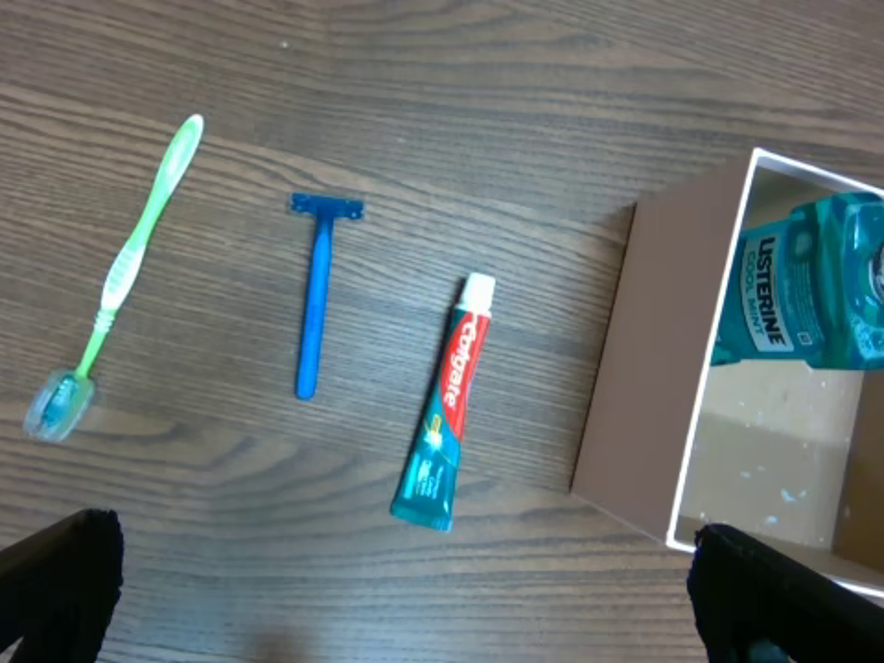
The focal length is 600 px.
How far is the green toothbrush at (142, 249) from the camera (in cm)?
31.7
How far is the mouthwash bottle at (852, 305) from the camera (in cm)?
25.4
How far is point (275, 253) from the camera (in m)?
0.338
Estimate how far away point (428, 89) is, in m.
0.355
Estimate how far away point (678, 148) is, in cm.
37.8
